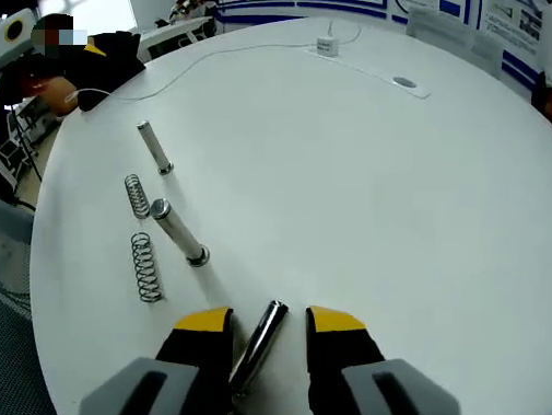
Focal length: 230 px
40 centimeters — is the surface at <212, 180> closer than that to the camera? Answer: yes
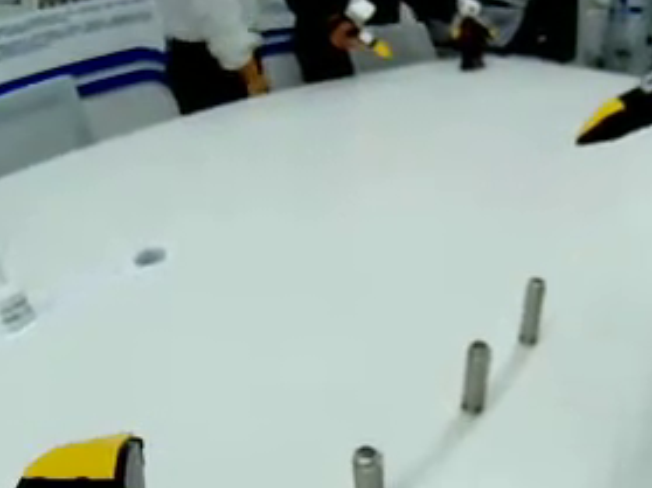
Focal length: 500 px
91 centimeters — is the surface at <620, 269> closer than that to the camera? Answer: yes
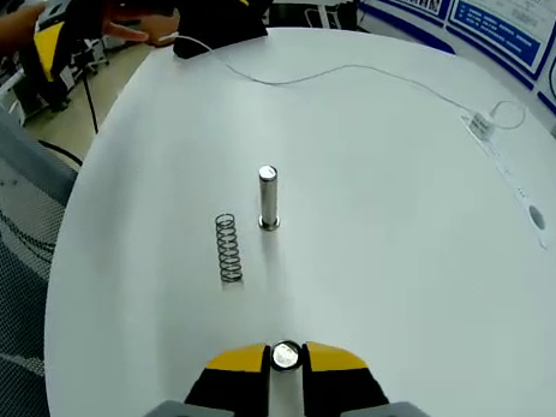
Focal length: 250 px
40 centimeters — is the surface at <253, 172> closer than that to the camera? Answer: yes
